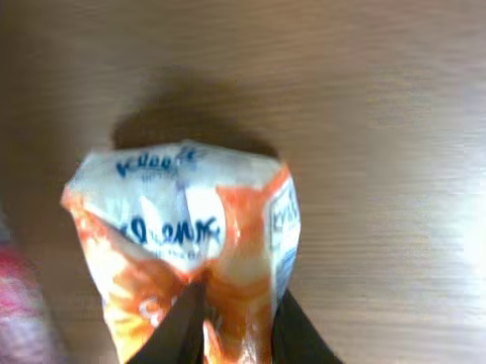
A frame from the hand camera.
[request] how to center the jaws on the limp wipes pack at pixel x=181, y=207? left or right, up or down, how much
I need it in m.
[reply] Left by 0.012 m; up by 0.034 m.
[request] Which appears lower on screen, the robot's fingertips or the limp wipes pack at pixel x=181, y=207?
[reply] The robot's fingertips.
